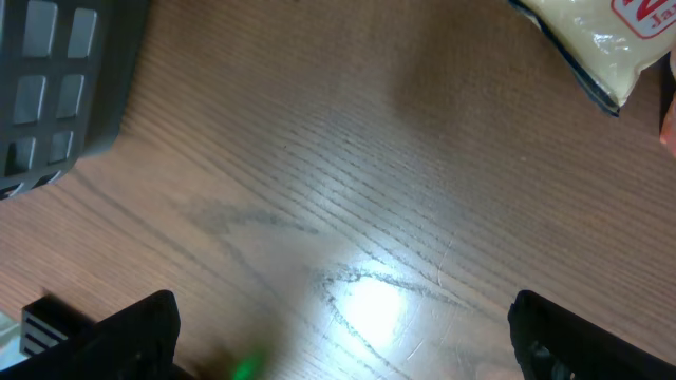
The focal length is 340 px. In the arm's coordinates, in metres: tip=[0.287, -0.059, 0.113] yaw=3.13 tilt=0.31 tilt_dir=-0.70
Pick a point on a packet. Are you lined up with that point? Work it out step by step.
Packet: pixel (611, 36)
Going straight down, the gripper lands at: (387, 193)
Gap right in the picture ≈ 0.088 m
Gap up in the picture ≈ 0.082 m
Picture right, in the arm's axes = (cos(yaw), sin(yaw)) = (cos(3.13), sin(3.13)) = (-1.000, 0.012)
Picture up, in the arm's axes = (-sin(yaw), cos(yaw)) = (-0.012, -1.000)
Move = gap right * picture right + gap up * picture up = 0.088 * (-1.000, 0.012) + 0.082 * (-0.012, -1.000) = (-0.089, -0.081) m
Goal = tip + move = (0.287, -0.059) + (-0.089, -0.081) = (0.198, -0.140) m
Length of the move = sqrt((-0.089)^2 + (-0.081)^2) = 0.120 m
Lined up (within 0.02 m)? 0.120 >= 0.02, so no
